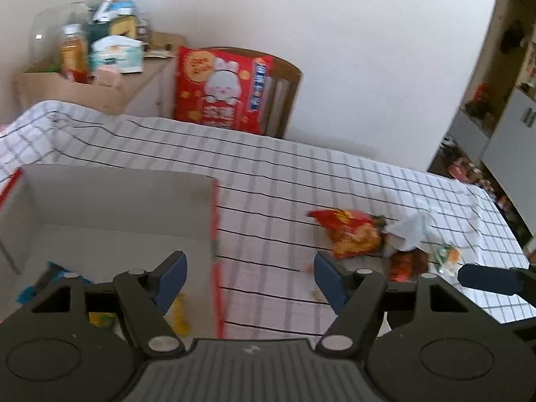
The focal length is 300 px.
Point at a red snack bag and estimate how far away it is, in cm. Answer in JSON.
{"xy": [219, 87], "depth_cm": 102.2}
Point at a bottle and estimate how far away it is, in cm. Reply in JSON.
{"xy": [75, 70], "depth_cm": 58.1}
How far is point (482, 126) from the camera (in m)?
2.12
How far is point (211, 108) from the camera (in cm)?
105.2
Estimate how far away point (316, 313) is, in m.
0.35
